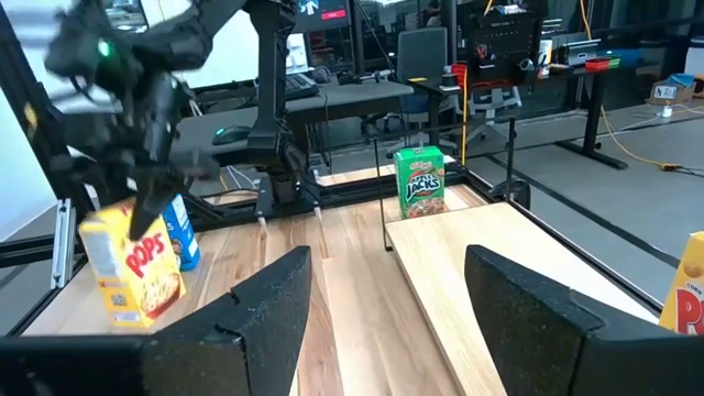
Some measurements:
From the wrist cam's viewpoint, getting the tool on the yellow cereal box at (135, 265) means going down.
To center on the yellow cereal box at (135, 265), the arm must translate left.
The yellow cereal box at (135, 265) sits 40 centimetres from the camera.
